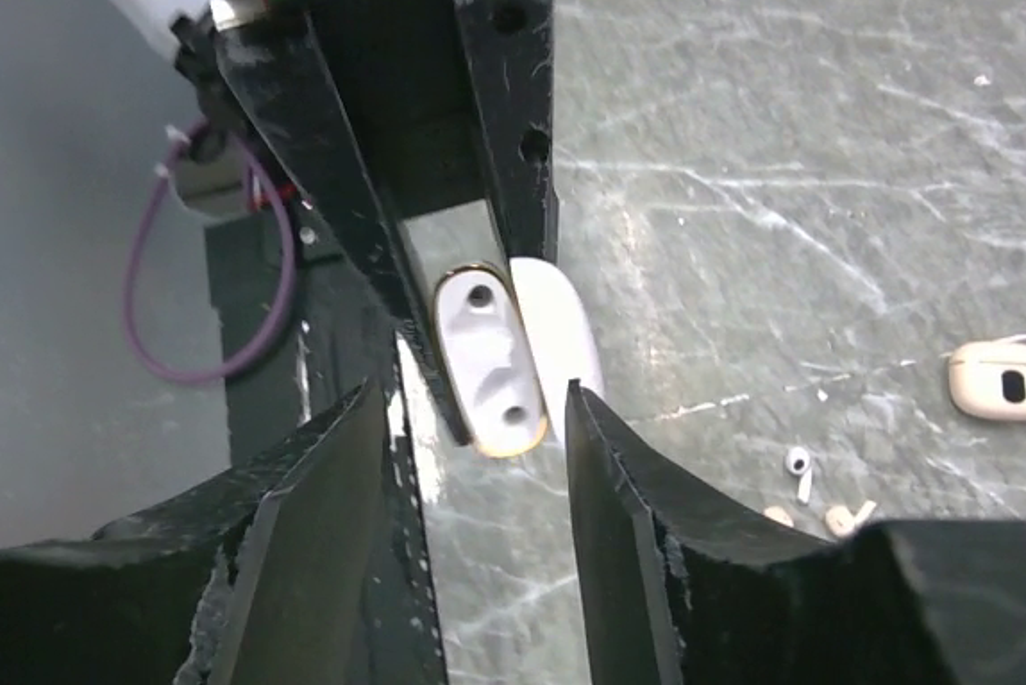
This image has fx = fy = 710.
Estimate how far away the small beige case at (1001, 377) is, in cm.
41.5
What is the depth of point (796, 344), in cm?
44.0
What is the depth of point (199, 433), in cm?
46.5
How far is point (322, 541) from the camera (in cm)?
10.3
